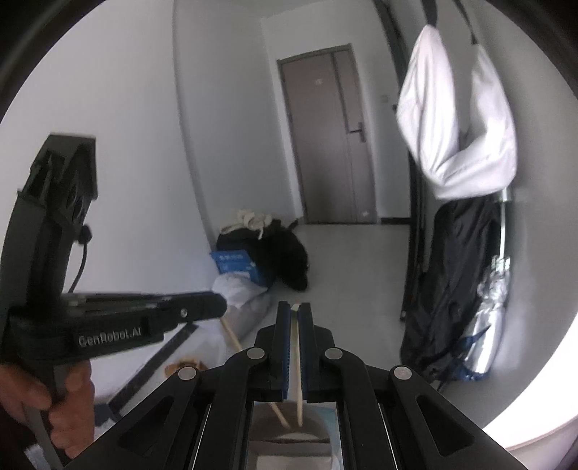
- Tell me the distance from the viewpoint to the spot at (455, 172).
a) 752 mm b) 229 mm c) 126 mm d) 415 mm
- b
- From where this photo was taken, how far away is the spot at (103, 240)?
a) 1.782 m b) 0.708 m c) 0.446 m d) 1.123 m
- b
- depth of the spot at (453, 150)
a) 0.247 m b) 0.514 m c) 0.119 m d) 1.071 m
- a
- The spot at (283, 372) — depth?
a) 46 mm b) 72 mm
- b
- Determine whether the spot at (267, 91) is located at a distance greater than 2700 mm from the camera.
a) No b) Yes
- a
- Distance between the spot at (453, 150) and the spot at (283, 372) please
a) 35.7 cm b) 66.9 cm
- a
